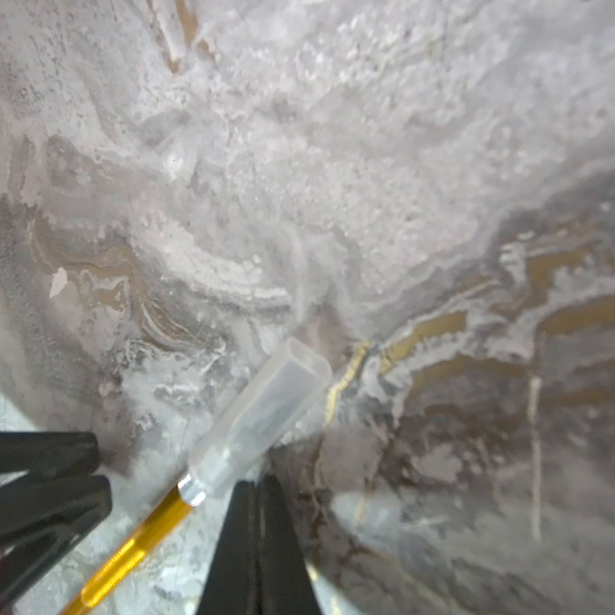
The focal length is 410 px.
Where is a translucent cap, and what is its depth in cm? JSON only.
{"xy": [292, 380], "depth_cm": 9.1}
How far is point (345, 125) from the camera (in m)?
0.083
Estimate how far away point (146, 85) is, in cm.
11.2
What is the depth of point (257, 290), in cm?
9.7
